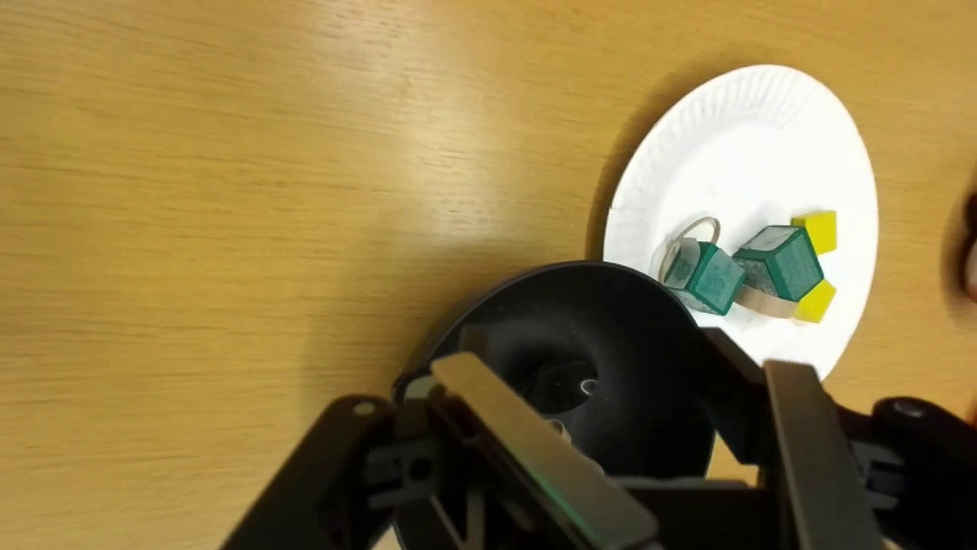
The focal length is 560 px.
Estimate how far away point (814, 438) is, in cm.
9.8
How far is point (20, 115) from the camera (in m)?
0.208
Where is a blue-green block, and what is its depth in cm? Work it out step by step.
Position in the image: (778, 262)
Endpoints: (762, 230), (799, 300)
Apparent span = sqrt((799 - 762)**2 + (300 - 230)**2) = 79 px
True span ~ 4.8 cm
Distance from the camera = focal length * true span / apparent span = 560 * 4.8 / 79 = 34.0 cm
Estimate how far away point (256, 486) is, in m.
0.260
